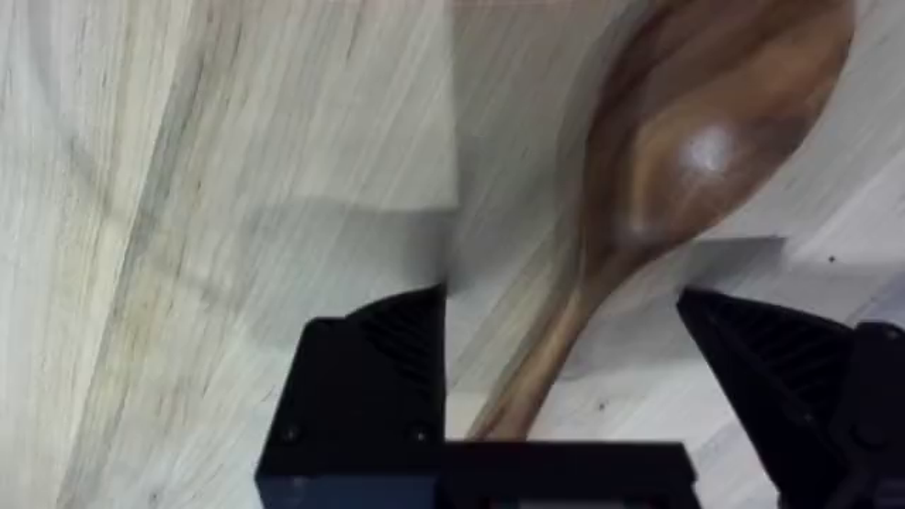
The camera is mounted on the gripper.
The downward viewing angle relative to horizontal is 60°.
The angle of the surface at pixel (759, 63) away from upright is 84°.
